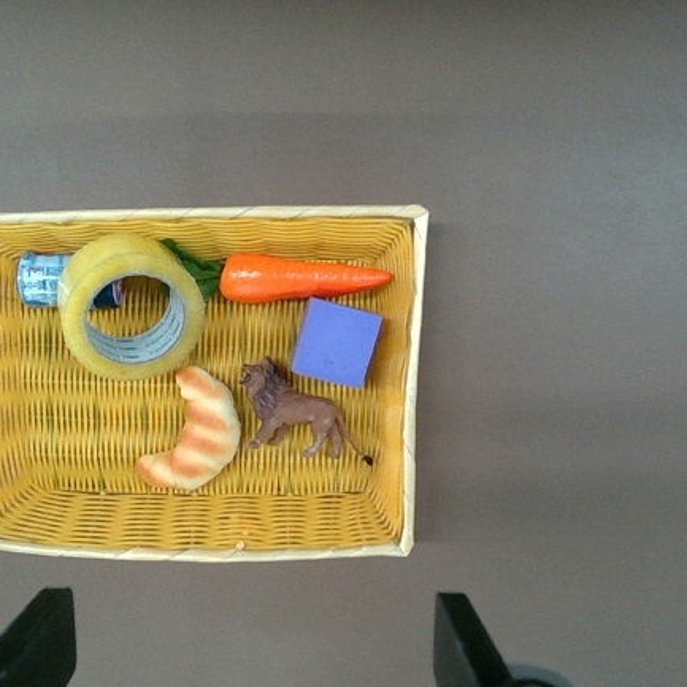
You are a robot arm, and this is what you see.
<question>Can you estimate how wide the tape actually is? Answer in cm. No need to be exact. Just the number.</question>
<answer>11</answer>
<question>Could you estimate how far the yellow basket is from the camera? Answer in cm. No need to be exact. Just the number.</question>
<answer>49</answer>
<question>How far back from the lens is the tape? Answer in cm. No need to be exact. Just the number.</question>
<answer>47</answer>
